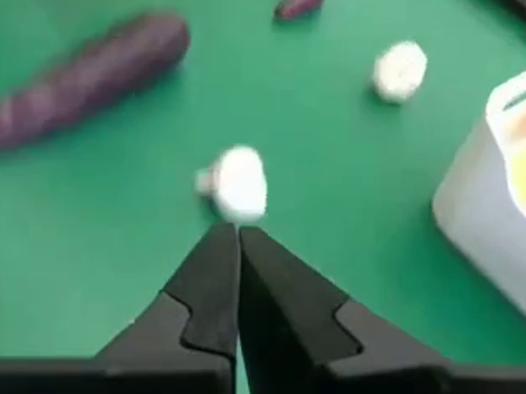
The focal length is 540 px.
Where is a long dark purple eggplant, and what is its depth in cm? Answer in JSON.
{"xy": [119, 60], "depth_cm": 32.0}
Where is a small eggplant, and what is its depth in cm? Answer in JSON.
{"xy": [300, 2], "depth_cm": 40.9}
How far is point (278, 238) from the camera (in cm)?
29.4
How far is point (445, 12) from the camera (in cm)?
44.7
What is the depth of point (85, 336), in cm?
25.0
